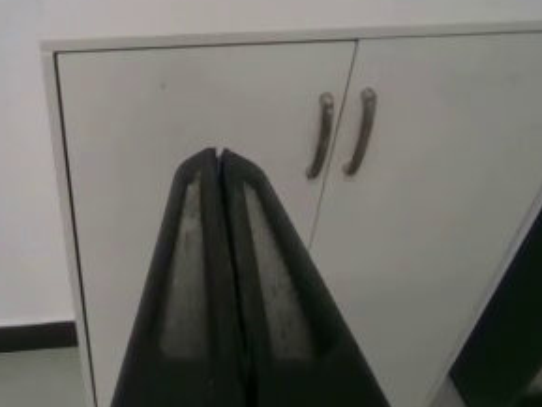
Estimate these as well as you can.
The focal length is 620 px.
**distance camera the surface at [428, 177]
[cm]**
The camera is 66.1 centimetres from the surface at [428, 177].

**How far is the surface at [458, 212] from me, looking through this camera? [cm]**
Estimated at 71.3 centimetres.

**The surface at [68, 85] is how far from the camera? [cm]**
45.7 centimetres or so.

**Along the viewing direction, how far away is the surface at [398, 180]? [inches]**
Close to 25.6 inches.

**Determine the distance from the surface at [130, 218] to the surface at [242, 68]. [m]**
Around 0.181 metres, point to point.

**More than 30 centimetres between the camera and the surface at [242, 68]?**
yes

